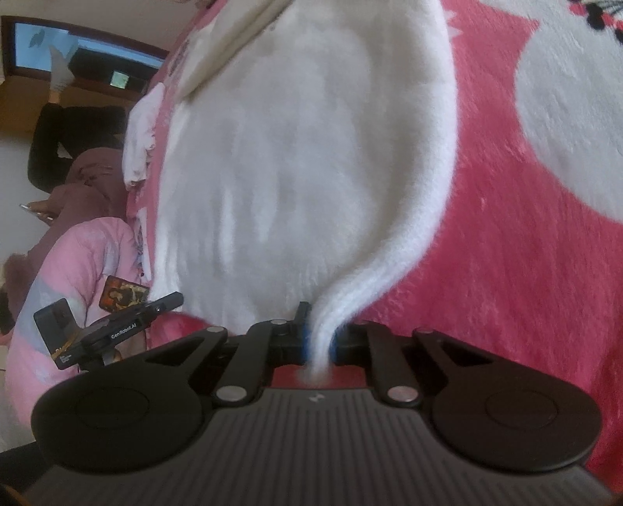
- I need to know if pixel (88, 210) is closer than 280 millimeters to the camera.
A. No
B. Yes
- A
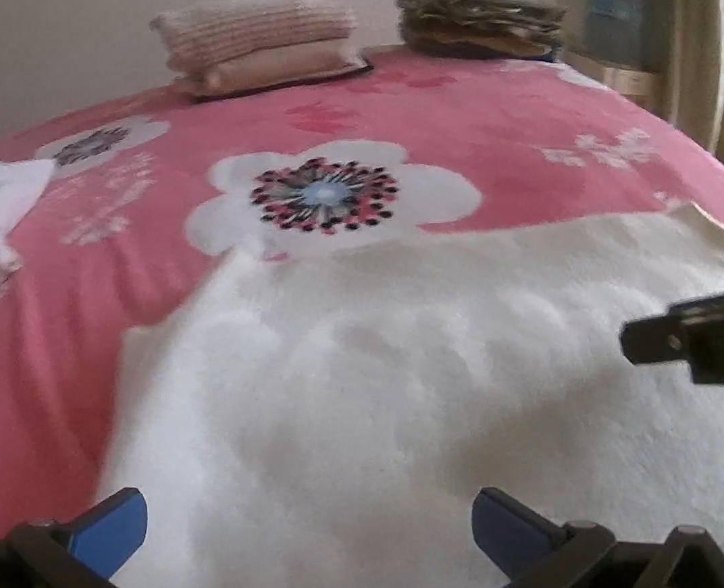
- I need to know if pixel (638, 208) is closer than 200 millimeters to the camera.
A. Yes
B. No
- B
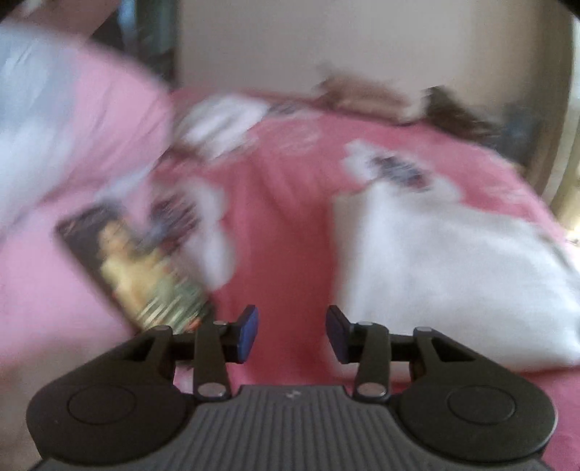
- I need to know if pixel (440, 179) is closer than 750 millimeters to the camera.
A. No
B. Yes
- B
